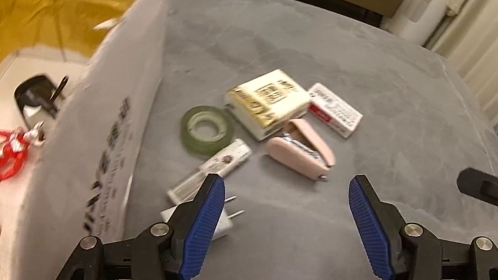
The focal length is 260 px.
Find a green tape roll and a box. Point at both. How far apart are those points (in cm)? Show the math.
Green tape roll: at (199, 145), depth ≈ 20.7 cm
Box: at (271, 99), depth ≈ 24.5 cm
Gap in the image plane ≈ 7.1 cm
Depth gap = 24.5 - 20.7 = 3.8 cm
Distance = √(gap in the image plane² + depth gap²) = √(7.1² + 3.8²) = 8.1 cm
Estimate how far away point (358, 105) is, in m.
0.335
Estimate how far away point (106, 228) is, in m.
0.103
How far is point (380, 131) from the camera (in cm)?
31.6
